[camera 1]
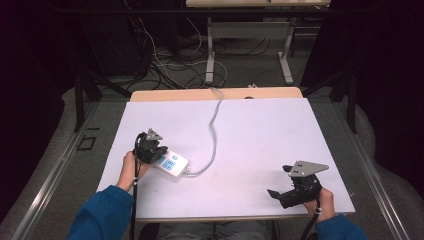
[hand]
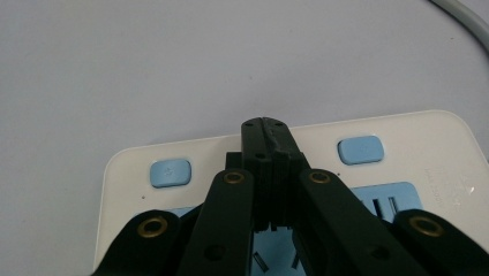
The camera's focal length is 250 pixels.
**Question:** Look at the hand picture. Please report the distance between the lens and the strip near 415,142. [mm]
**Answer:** 109 millimeters

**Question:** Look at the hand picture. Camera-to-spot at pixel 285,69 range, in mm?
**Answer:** 164 millimeters

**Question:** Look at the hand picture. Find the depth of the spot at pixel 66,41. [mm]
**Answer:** 189 millimeters

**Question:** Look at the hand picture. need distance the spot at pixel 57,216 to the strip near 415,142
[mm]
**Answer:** 187 millimeters

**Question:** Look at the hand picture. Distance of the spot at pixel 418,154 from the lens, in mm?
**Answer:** 107 millimeters

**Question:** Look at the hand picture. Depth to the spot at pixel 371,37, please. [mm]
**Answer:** 169 millimeters

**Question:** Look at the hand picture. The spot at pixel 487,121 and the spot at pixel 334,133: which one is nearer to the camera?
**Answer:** the spot at pixel 334,133

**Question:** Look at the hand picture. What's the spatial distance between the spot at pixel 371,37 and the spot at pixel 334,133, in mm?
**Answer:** 97 millimeters

